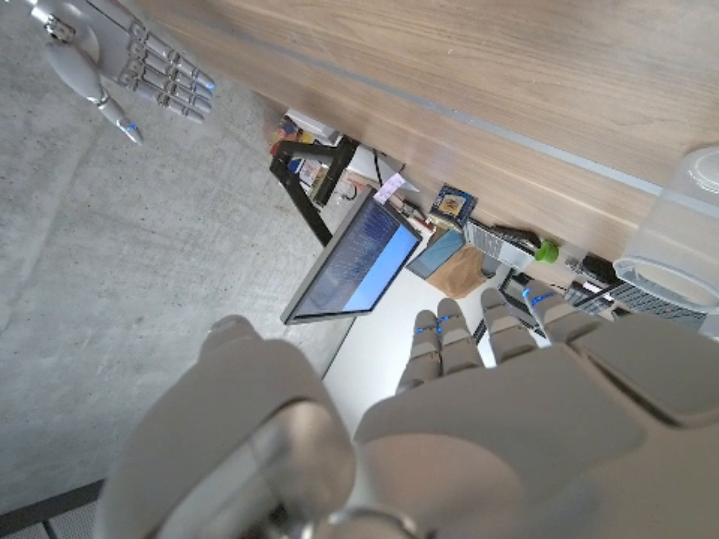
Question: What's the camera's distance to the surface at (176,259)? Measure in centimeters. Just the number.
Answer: 130

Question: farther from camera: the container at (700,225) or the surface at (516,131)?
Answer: surface at (516,131)

